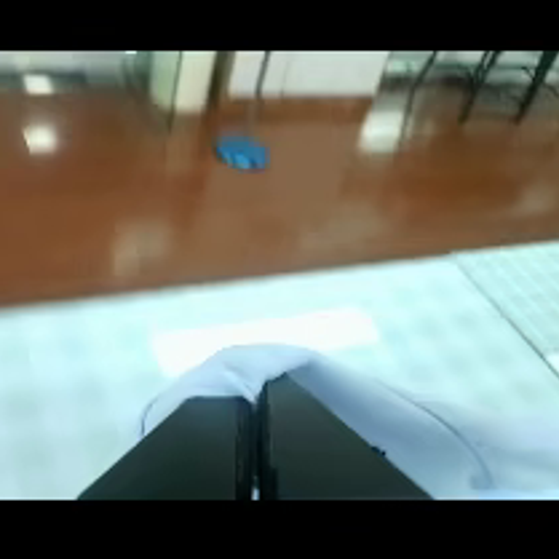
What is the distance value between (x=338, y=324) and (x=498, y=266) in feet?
1.317

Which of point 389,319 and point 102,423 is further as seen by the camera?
point 389,319

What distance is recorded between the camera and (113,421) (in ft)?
2.413

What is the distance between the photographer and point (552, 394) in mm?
977

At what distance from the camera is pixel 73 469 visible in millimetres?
677

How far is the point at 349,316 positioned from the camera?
0.983m

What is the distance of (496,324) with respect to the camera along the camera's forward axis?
1063mm

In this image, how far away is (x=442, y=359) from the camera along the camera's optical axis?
969 mm

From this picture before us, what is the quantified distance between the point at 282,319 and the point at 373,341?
5.51 inches

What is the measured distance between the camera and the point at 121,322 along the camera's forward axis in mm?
853

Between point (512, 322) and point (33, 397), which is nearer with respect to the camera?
point (33, 397)

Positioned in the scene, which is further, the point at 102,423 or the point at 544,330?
the point at 544,330

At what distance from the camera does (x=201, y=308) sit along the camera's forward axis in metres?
0.914

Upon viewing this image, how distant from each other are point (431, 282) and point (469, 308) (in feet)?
0.252

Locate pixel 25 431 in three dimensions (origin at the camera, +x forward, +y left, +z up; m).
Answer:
(0.696, 0.278, -0.167)

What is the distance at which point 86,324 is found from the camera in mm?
834

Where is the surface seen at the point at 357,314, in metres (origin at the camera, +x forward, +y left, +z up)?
(0.994, -0.119, -0.054)

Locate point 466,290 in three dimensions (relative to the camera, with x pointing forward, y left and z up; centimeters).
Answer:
(111.3, -32.2, -1.8)

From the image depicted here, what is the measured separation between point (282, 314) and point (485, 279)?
16.38 inches

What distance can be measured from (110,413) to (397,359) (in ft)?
1.379

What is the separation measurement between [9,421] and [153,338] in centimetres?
21.2
